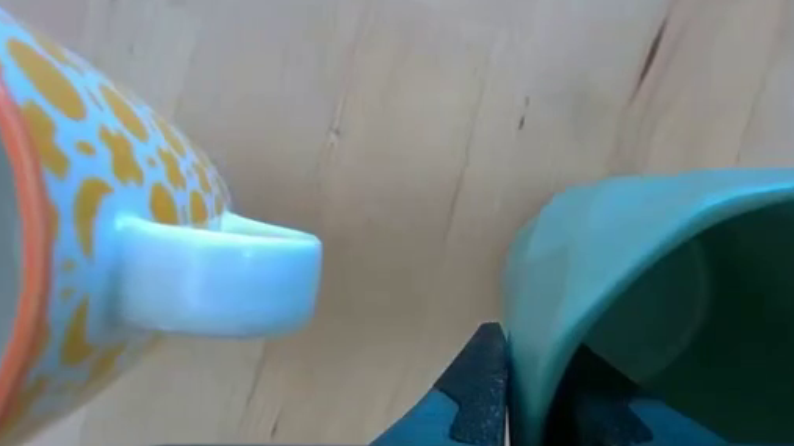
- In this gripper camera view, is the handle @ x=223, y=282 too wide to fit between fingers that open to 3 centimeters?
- Nope.
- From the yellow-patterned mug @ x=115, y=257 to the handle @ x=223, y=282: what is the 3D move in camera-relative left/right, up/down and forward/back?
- Right 1.5 centimeters / down 0.4 centimeters / forward 0.4 centimeters.
